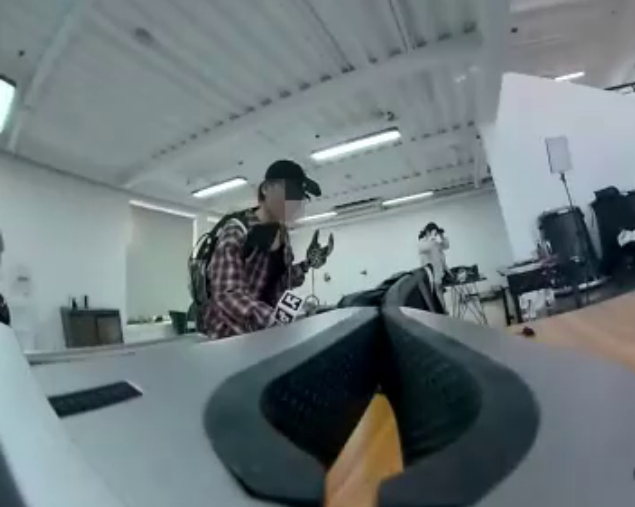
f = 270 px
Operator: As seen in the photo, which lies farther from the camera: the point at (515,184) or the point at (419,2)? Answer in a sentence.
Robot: The point at (515,184) lies farther out.
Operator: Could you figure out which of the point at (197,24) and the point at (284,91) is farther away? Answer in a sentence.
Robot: I think the point at (284,91).
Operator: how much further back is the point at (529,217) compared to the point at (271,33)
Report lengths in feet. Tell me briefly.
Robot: About 3.1 ft further away.
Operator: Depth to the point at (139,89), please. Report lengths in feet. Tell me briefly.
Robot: Maybe 7.8 ft.
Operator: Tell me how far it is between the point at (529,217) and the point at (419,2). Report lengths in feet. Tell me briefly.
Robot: Approximately 9.3 ft.
